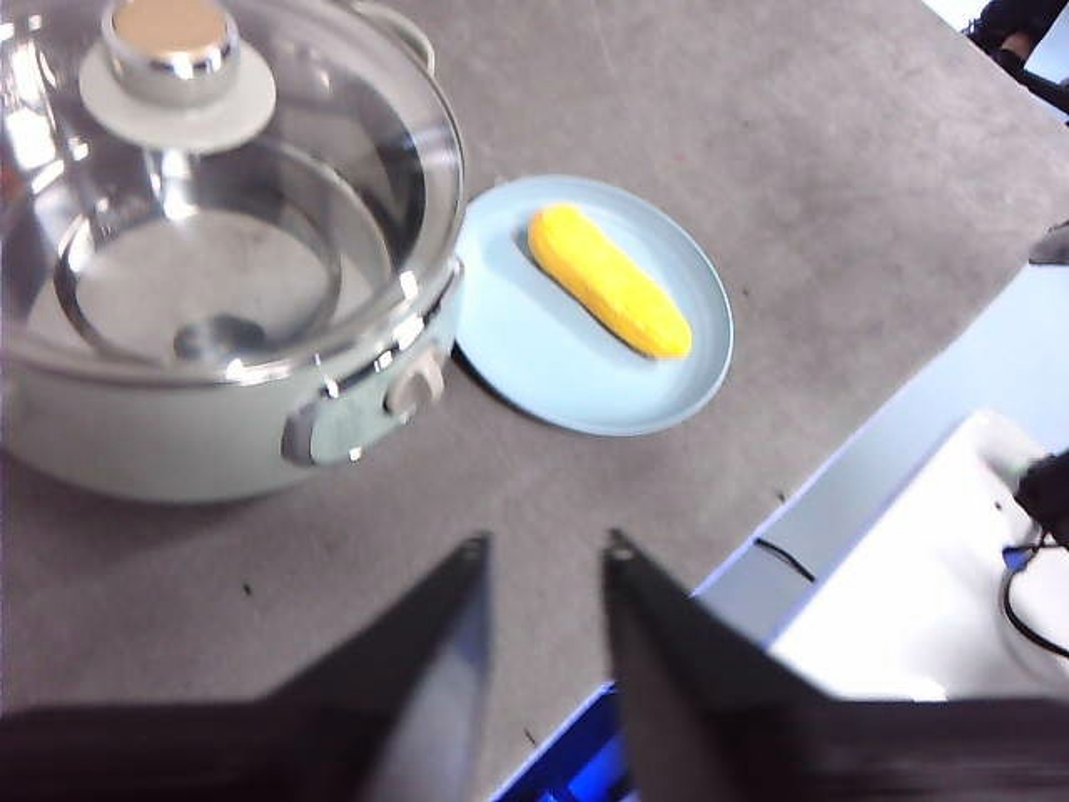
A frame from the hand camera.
1. If the corn at (570, 246) is towed to the left on screen, is it being pulled toward the lid at (231, 208)?
Yes.
2. Is the pixel column number of the lid at (231, 208) lower than that of the image's centre column?
Yes.
